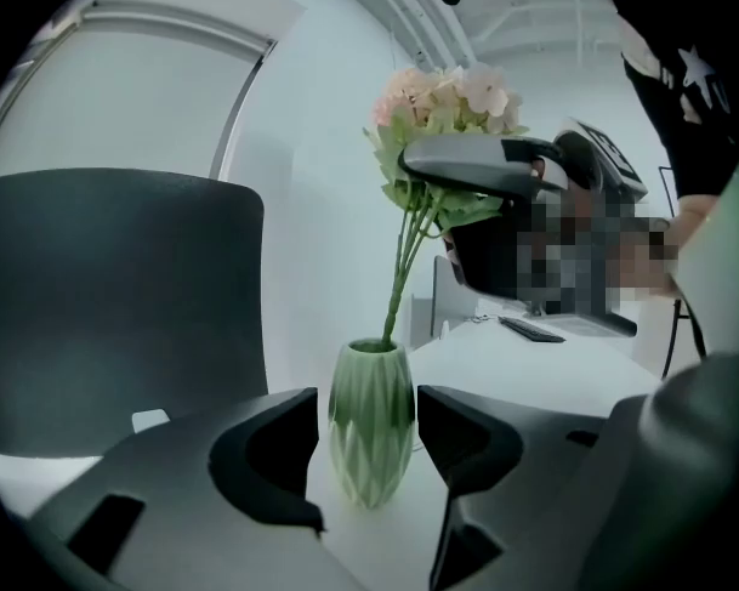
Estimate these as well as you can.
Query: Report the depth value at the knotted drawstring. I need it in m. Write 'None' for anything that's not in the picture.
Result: None
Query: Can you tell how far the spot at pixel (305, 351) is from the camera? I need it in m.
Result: 0.293 m
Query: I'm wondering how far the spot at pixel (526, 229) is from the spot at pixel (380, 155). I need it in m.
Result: 0.113 m
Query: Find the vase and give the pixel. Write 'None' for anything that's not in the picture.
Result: (370, 433)
